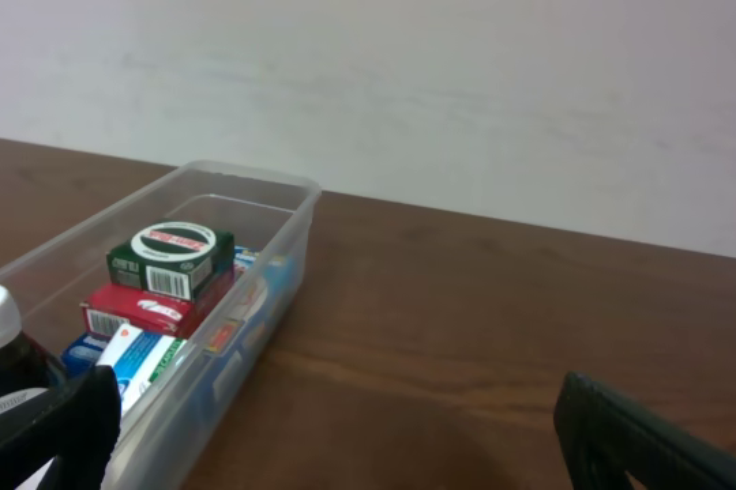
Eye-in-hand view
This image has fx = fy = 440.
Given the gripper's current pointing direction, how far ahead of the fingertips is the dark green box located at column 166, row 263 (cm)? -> 17.2
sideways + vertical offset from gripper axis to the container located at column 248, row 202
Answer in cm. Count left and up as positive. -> 8.3, -6.3
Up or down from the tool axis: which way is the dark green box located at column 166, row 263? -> down
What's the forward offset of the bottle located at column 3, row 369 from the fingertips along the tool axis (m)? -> 0.081
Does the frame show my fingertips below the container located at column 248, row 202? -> Yes.
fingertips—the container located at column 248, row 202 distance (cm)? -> 32.9
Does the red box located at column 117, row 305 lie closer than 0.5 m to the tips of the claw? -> Yes.
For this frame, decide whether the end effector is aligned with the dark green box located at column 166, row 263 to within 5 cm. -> No.
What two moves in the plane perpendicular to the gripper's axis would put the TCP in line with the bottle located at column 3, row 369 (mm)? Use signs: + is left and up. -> 149, -61
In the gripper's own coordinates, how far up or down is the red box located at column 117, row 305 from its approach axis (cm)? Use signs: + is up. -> -7.9
